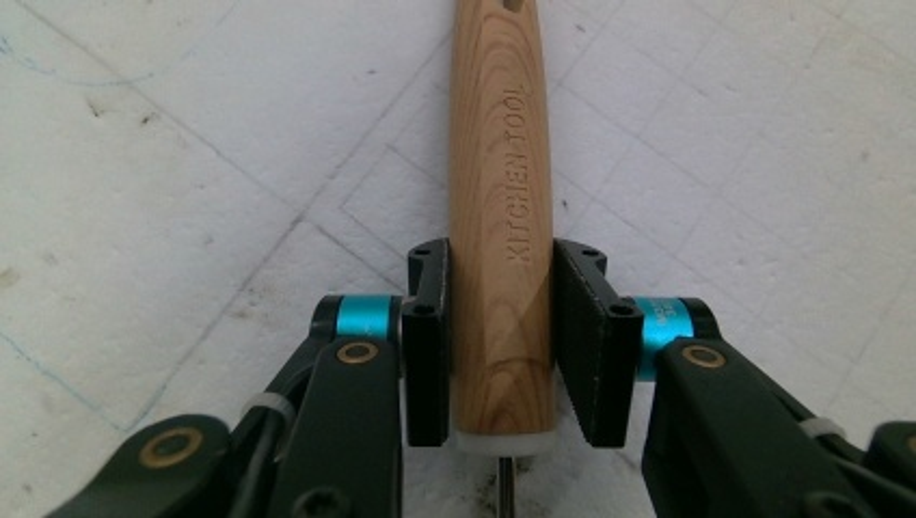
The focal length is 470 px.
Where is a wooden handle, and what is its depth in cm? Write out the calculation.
Position in the image: (500, 219)
Opposite edges: (449, 228), (551, 227)
Size in the image = sqrt((551 - 449)**2 + (228 - 227)**2) = 102 px
Actual size ~ 1.8 cm
Distance from the camera = focal length * actual size / size in the image = 470 * 1.8 / 102 = 8.3 cm
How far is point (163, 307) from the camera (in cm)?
11.0
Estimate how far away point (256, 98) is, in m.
0.118
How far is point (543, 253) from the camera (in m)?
0.083
